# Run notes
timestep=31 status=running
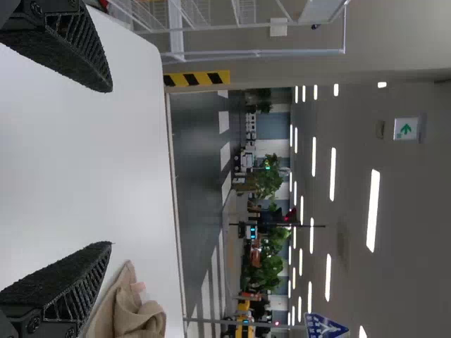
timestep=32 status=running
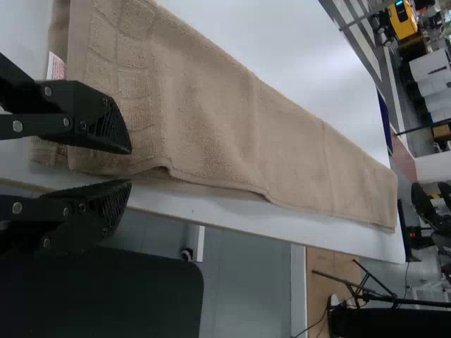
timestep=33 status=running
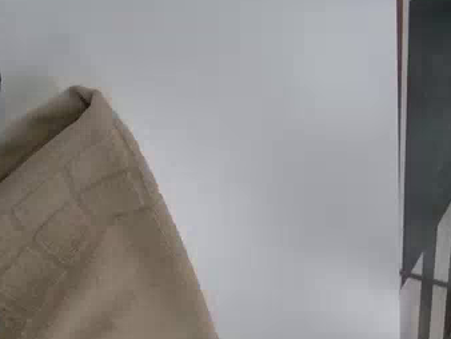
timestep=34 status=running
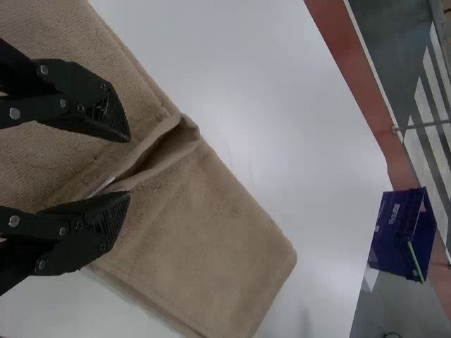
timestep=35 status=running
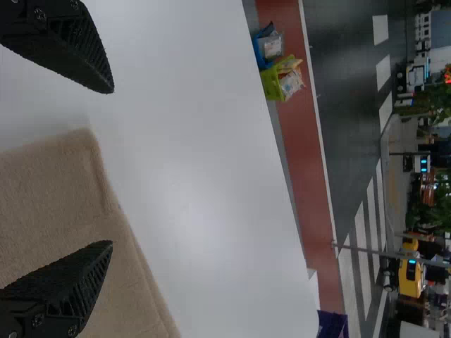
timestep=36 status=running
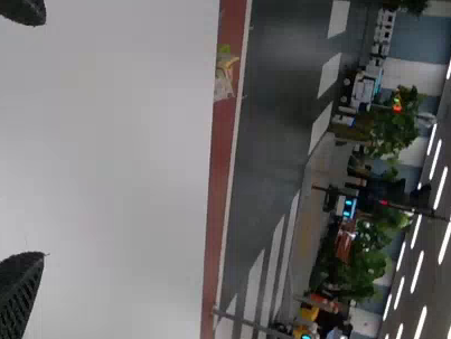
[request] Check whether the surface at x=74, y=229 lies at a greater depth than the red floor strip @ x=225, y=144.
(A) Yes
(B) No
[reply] (B) No
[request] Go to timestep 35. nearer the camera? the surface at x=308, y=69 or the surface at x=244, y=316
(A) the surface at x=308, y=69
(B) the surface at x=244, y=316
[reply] (B) the surface at x=244, y=316
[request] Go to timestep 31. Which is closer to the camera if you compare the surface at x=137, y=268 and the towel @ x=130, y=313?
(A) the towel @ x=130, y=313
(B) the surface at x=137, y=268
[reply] (A) the towel @ x=130, y=313
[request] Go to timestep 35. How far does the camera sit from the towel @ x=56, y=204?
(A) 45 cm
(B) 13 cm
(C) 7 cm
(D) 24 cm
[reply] (D) 24 cm
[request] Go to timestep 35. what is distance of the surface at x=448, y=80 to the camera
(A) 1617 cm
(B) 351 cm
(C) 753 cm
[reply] (C) 753 cm
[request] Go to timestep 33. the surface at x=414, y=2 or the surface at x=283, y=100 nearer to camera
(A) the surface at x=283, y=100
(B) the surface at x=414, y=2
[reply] (A) the surface at x=283, y=100
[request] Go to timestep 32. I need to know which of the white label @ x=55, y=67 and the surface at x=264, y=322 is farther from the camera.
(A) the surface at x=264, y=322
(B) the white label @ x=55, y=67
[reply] (A) the surface at x=264, y=322
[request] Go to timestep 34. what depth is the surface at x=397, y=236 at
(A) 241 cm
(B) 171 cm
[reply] (B) 171 cm
